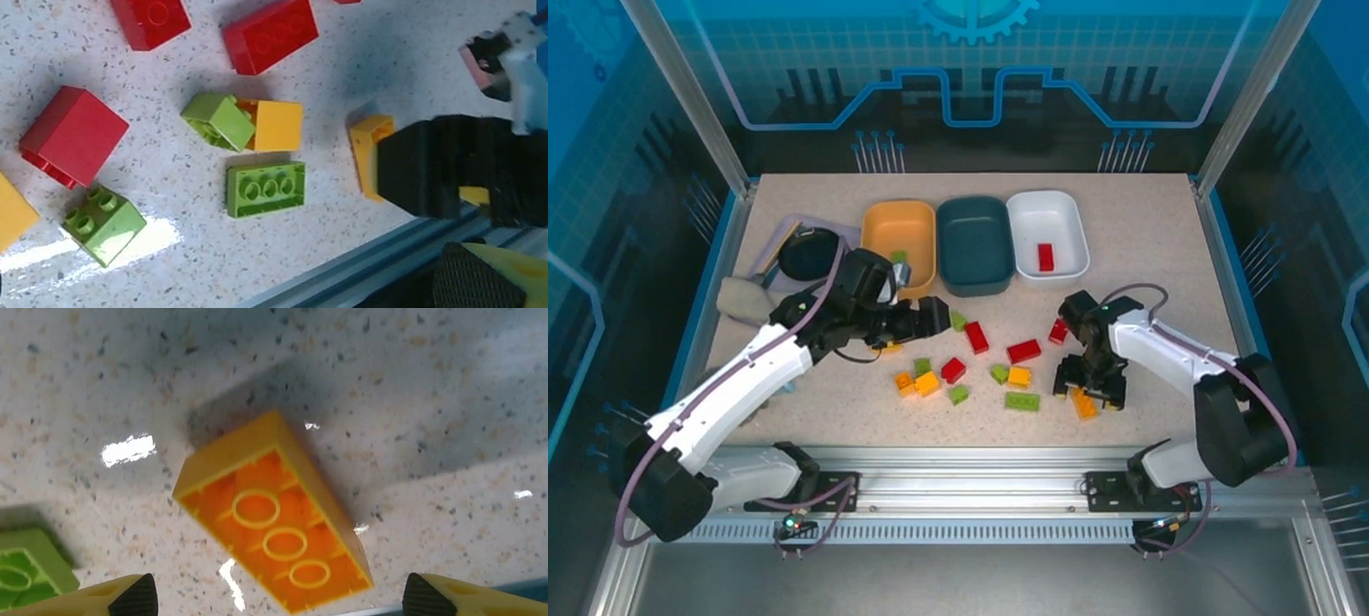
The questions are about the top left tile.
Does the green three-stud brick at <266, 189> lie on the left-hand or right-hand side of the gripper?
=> Right
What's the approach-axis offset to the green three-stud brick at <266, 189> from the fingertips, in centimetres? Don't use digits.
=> Twenty-one centimetres
